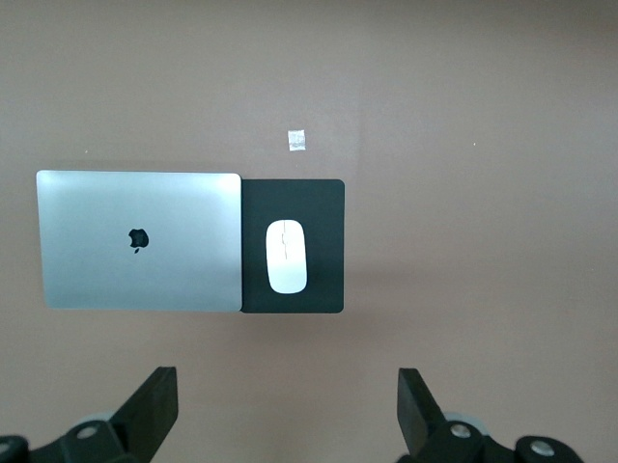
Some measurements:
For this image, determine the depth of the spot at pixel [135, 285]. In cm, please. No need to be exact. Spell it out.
Fifty-six centimetres.

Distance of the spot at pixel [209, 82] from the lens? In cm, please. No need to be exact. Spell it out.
Fifty-four centimetres.

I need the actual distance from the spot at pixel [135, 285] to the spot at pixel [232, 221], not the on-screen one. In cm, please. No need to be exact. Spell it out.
Eighteen centimetres.

